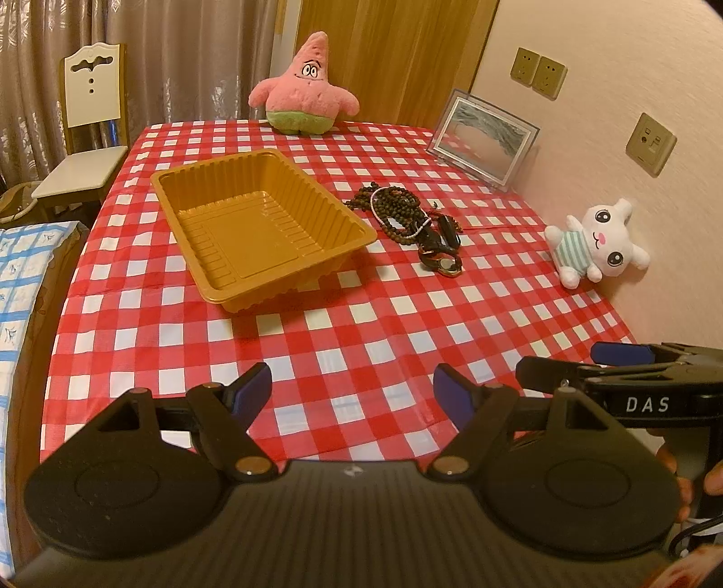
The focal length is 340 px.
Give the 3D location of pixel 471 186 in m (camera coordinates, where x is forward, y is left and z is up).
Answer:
(0.688, -0.259, 0.222)

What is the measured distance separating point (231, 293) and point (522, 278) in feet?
1.430

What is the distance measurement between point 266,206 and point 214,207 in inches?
3.26

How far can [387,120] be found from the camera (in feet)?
2.789

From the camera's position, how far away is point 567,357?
39.7cm

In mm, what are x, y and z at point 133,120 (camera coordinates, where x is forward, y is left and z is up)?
(1268, 1102, 833)

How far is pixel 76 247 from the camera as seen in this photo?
792 millimetres

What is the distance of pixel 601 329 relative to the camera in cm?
45.1

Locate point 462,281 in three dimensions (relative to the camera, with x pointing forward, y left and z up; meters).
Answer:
(0.465, -0.156, 0.008)

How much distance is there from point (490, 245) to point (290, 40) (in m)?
0.717

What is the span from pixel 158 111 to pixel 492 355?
1740 mm

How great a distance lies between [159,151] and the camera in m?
0.579

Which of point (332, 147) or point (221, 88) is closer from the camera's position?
point (332, 147)

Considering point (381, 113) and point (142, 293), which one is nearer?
point (142, 293)

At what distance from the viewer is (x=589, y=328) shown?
0.446 meters

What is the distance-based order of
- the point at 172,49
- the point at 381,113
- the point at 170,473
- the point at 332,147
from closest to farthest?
the point at 170,473 → the point at 332,147 → the point at 381,113 → the point at 172,49

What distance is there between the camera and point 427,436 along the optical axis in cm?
29.9

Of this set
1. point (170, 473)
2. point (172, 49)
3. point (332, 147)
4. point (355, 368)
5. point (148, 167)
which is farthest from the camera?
point (172, 49)

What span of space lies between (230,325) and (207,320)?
0.028 metres

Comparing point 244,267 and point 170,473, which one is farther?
point 244,267

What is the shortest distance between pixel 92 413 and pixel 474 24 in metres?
1.097

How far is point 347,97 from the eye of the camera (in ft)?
2.231

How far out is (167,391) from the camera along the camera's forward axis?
0.280 meters
